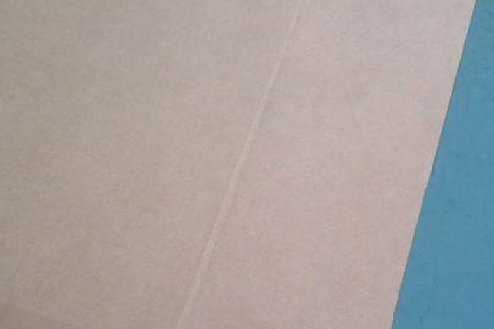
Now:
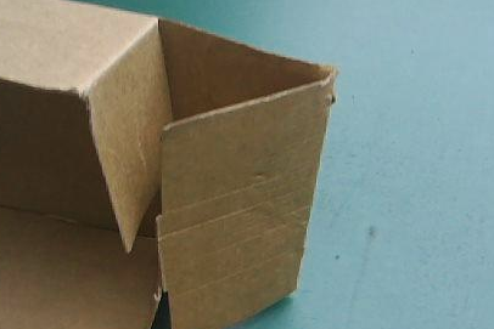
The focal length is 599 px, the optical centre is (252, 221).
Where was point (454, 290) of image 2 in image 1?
out of view
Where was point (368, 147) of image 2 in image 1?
out of view
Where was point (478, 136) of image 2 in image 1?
out of view
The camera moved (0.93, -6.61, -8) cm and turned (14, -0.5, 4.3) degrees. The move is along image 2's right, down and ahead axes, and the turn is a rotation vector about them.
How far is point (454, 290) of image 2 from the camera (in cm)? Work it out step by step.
In image 1: out of view, so can't triangulate
Depth by eye ≈ 45.0 cm
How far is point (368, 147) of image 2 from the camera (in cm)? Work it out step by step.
In image 1: out of view, so can't triangulate
Depth by eye ≈ 52.1 cm
